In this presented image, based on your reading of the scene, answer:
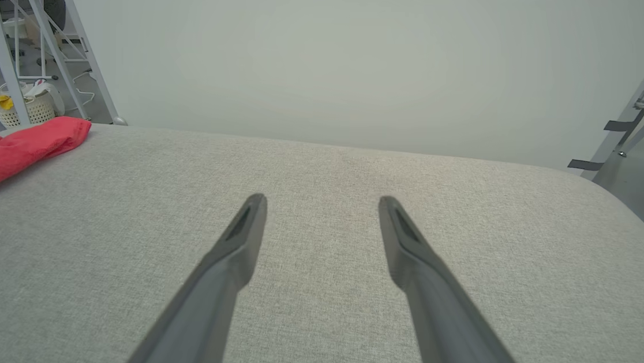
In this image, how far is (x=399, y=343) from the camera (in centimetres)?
20.4

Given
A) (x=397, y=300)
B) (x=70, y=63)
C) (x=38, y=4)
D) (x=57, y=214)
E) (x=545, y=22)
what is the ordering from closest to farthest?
(x=397, y=300) < (x=57, y=214) < (x=545, y=22) < (x=38, y=4) < (x=70, y=63)

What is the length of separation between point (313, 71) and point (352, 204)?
0.34 meters

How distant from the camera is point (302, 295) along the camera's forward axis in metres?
0.23

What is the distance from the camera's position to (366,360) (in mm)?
193

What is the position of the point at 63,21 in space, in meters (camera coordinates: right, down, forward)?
(-1.757, -1.091, 1.771)

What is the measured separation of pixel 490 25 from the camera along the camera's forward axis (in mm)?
459

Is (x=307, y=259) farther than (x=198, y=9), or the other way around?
(x=198, y=9)

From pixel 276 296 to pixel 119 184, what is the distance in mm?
238

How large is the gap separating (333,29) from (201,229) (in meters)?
0.41

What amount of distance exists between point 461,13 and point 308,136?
1.179 feet

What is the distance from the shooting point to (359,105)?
22.67 inches

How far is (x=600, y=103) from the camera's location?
1.640ft

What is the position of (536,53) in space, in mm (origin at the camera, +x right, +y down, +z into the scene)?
(359, -214, 472)

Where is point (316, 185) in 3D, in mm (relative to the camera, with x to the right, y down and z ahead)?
(-7, 5, 341)

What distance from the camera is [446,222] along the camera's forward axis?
30.5 cm

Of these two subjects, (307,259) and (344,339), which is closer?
(344,339)

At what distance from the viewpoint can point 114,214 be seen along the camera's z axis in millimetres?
282

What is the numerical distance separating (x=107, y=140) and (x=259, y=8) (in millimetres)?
339

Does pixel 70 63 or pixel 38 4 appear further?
pixel 70 63

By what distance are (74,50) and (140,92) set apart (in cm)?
197.1

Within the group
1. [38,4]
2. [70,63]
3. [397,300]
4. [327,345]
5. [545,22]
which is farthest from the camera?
[70,63]

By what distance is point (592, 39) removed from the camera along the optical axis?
1.461ft
